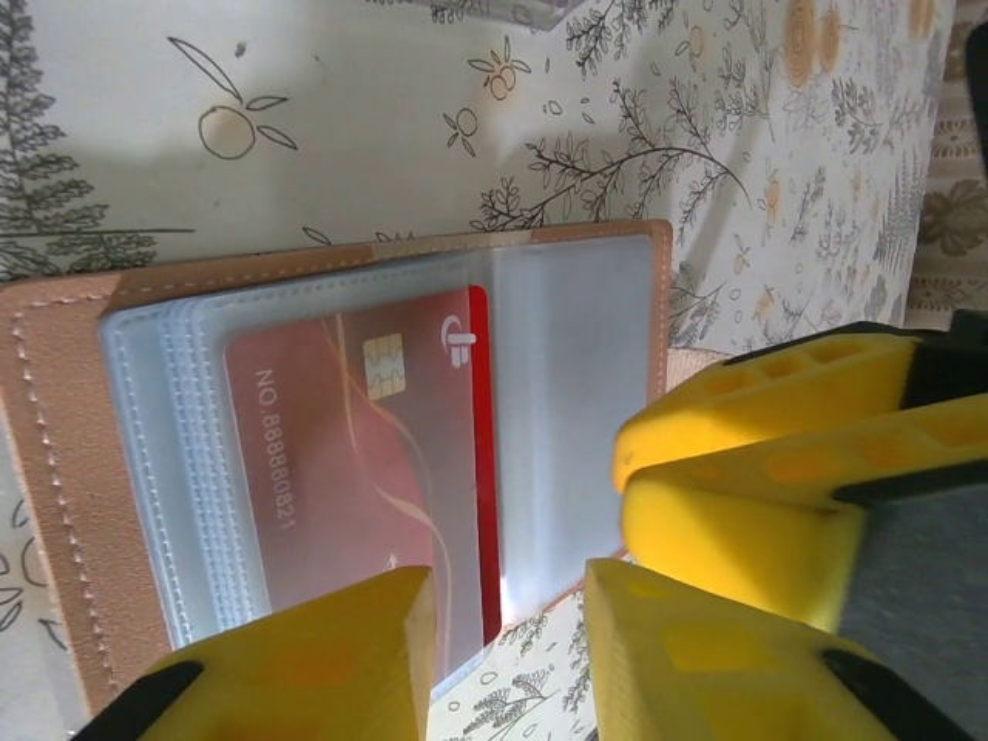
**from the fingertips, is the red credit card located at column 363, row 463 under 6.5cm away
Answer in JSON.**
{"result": true}

